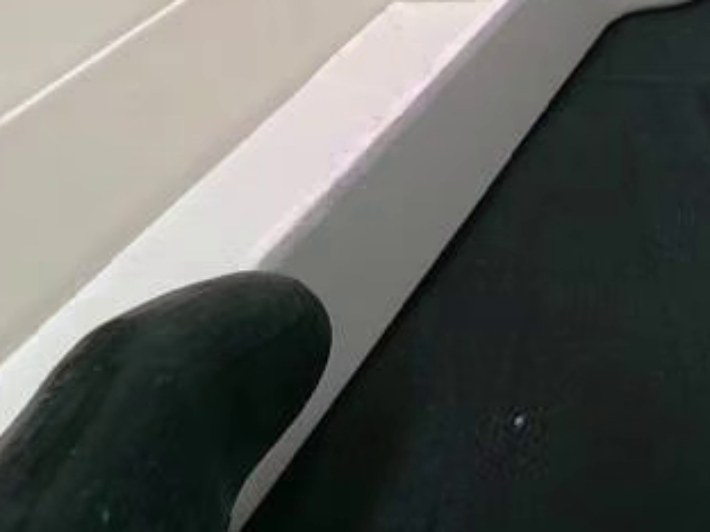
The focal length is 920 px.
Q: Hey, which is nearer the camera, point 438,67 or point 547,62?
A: Point 438,67.
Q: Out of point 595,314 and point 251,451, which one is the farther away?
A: Point 595,314.
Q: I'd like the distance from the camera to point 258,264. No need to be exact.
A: 11 cm.
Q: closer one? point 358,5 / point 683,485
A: Point 683,485.
